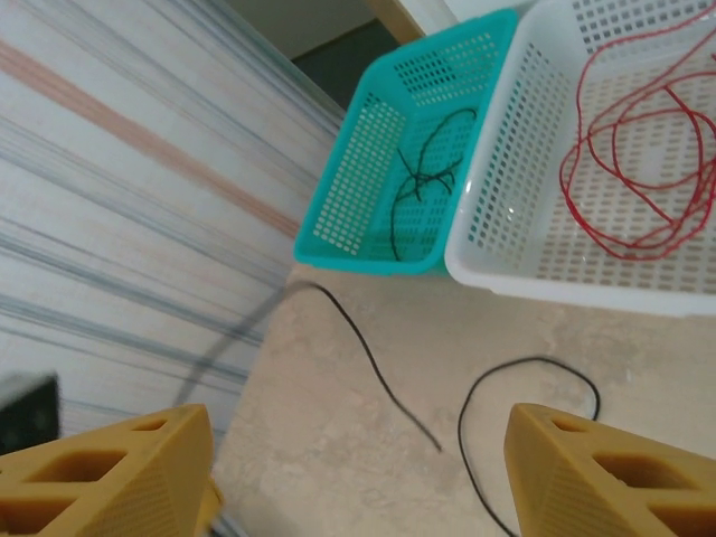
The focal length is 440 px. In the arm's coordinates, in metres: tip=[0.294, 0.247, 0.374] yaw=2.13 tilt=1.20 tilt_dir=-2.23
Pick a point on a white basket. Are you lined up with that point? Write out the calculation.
White basket: at (518, 243)
Spot straight below the gripper: (693, 528)
Error right in the picture ≈ -0.058 m
Error up in the picture ≈ 0.263 m
Picture right, in the arm's axes = (cos(yaw), sin(yaw)) = (cos(2.13), sin(2.13)) = (-0.531, 0.848)
Picture up, in the arm's axes = (-sin(yaw), cos(yaw)) = (-0.848, -0.531)
Move = error right · picture right + error up · picture up = -0.058 · (-0.531, 0.848) + 0.263 · (-0.848, -0.531) = (-0.192, -0.189) m
Target = tip + move = (0.294, 0.247) + (-0.192, -0.189) = (0.102, 0.058) m
Length of the move = √((-0.192)² + (-0.189)²) = 0.269 m
Lined up (within 0.02 m)? 0.269 ≥ 0.02, so no
